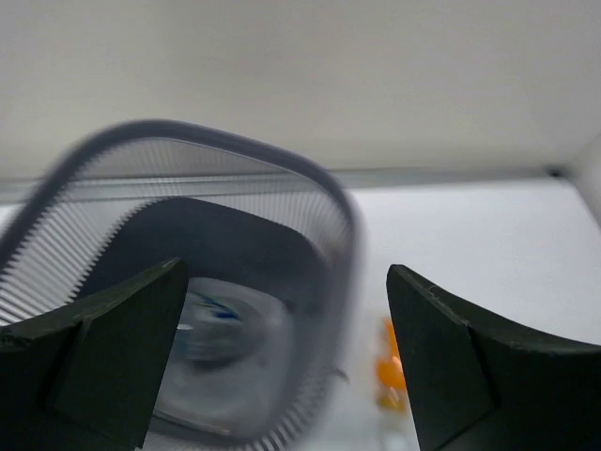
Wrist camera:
So how far away from us is pixel 423,262 in this picture in inches? A rough figure will do. Leave out the unit. Answer: 24
Please compute the straight-line distance between pixel 542,233 and pixel 423,262. (in inches) A rough figure will do. Leave out the unit. Answer: 10
Does pixel 542,233 fall at a range of less than 20 inches from the camera? Answer: No.
